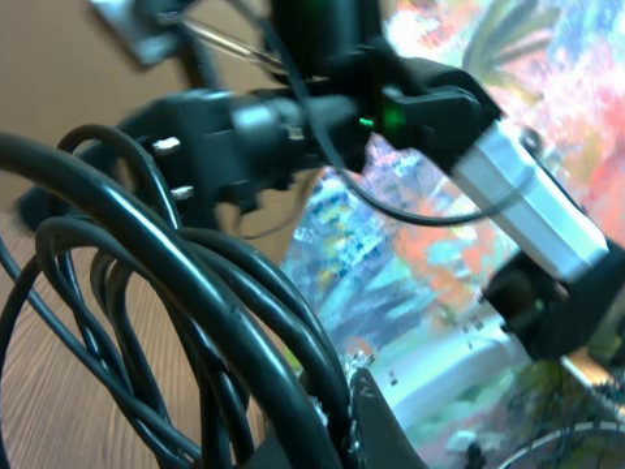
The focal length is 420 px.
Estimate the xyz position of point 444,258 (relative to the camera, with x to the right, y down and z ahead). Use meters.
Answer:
(0.349, 0.064, 1.092)

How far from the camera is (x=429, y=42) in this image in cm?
82.9

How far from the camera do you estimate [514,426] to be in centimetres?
149.4

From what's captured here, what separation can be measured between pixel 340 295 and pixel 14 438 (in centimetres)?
72.5

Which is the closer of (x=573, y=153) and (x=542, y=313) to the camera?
(x=542, y=313)

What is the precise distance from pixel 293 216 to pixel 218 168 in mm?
734

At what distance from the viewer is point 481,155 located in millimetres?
298

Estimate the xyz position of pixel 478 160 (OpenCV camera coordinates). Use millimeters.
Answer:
(121, -54, 300)

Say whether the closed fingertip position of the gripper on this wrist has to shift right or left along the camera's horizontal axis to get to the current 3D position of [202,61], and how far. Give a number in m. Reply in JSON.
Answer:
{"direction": "left", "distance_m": 0.067}

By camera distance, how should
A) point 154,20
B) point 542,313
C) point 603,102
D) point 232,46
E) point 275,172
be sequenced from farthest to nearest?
point 603,102 → point 232,46 → point 542,313 → point 275,172 → point 154,20

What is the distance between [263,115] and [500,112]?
16.8 cm

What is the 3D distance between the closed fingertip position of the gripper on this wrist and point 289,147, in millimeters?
184

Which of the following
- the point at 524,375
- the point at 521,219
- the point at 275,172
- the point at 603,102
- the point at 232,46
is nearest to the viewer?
the point at 275,172

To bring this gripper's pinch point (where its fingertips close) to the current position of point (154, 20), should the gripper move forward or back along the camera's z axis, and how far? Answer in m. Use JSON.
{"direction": "forward", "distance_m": 0.127}

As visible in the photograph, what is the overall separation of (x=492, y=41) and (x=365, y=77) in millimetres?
729

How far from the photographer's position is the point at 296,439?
0.061 meters

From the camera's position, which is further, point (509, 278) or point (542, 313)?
point (509, 278)

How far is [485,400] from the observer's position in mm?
1404

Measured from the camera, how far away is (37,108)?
29.32 inches

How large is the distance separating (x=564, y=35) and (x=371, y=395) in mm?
1067

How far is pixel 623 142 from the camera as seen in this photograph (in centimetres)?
103.6

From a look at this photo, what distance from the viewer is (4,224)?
0.776 metres

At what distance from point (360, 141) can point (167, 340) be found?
1.739ft

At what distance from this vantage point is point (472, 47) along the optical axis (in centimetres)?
85.1

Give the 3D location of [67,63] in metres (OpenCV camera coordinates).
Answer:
(-0.401, -0.281, 0.723)

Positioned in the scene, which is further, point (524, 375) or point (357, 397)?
point (524, 375)

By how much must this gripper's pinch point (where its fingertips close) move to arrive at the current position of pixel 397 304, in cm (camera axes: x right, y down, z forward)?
(22.6, 15.5, 103.6)
